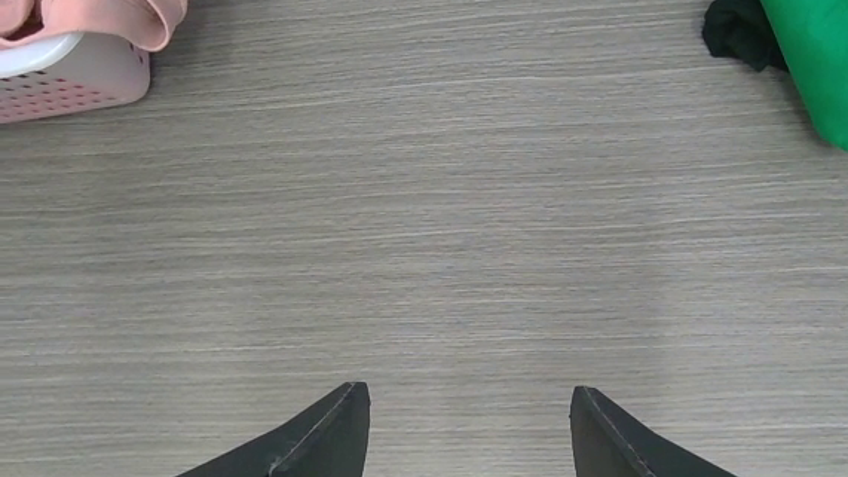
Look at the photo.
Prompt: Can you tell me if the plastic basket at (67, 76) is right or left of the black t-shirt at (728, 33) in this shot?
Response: left

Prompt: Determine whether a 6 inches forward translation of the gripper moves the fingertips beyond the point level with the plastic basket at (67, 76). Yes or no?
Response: no

